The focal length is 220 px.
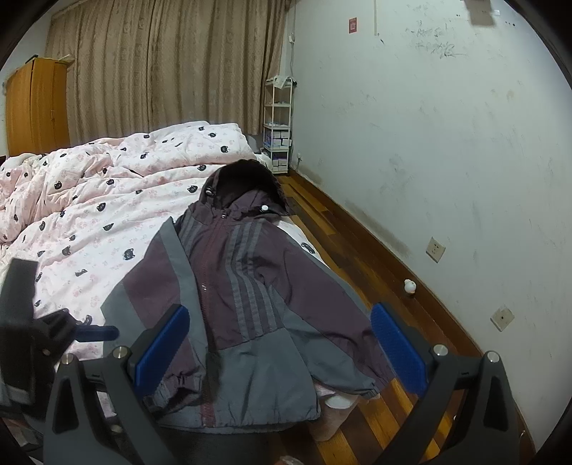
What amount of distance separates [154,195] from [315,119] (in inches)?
56.91

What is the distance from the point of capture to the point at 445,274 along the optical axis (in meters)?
0.762

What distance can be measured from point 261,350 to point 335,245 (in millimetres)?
1097

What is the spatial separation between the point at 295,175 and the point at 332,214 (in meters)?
0.693

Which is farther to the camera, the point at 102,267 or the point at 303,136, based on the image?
the point at 303,136

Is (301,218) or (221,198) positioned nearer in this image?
(221,198)

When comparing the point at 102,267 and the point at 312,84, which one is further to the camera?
the point at 312,84

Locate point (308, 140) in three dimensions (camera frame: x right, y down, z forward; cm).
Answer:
(24.4, -85.8, 174.6)

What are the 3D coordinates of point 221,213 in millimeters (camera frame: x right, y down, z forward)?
(-115, -52, 417)

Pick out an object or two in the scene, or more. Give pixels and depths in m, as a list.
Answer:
- wooden floor (358, 258): 1.196 m
- purple-and-grey hooded jacket (243, 293): 0.285 m

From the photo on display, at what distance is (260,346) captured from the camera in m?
0.257

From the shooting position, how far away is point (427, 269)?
2.836 ft

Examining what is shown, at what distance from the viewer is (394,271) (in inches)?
41.97

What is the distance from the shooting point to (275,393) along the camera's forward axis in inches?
8.67

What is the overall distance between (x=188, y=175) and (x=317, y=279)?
548 millimetres

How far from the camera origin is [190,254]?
1.068 feet

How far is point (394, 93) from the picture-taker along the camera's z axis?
0.795 meters

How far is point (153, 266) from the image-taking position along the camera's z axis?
0.301m
